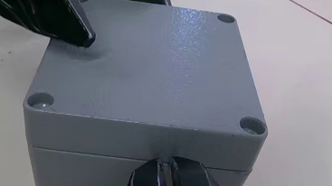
How far away does the lid near (150, 64) sit from the point where this was shot, in centimeters? Leave out the unit. 11.3
Hey, how wide's the lid near (150, 64), in centimeters? Leave out the unit. 6.7
